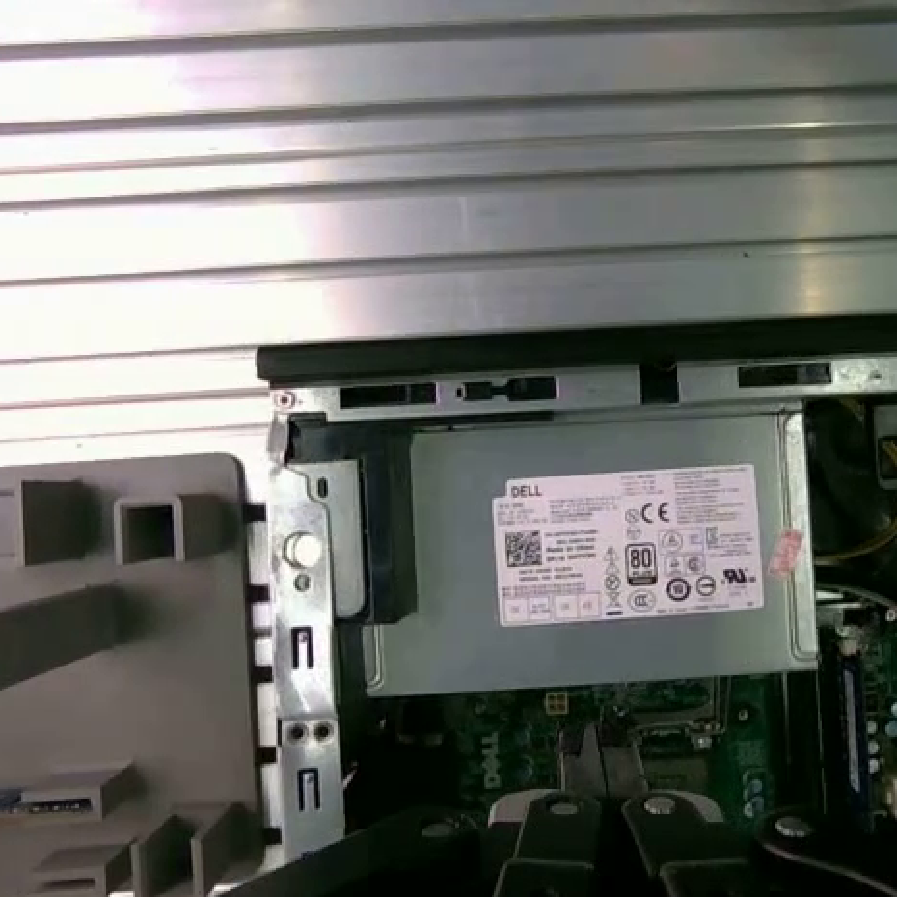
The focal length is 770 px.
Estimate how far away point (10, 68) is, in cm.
38.2
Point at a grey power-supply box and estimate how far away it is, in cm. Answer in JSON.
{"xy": [598, 550], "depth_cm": 22.3}
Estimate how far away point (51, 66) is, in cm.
38.2
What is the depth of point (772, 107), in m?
0.392
